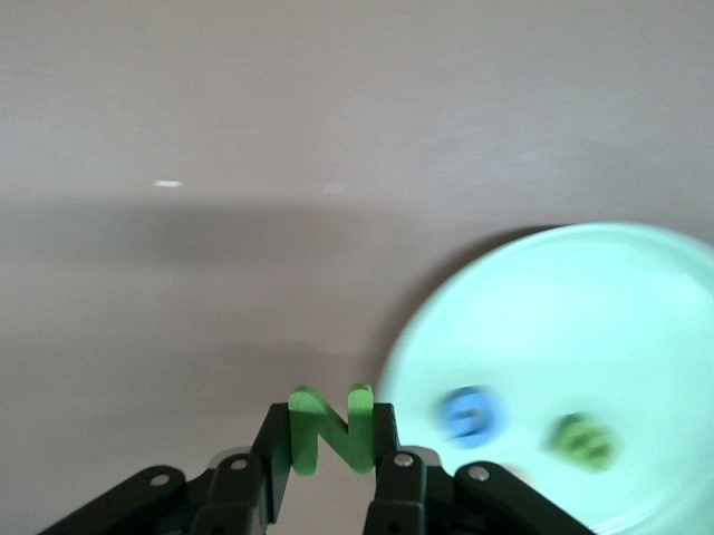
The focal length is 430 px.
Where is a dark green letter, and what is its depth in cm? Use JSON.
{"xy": [584, 440], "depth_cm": 22.7}
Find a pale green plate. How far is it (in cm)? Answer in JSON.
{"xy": [581, 323], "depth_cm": 22.1}
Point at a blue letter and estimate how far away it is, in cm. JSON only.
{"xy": [471, 411], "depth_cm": 22.5}
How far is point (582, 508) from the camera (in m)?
0.239
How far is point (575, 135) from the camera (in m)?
0.208
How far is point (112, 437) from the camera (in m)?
0.232
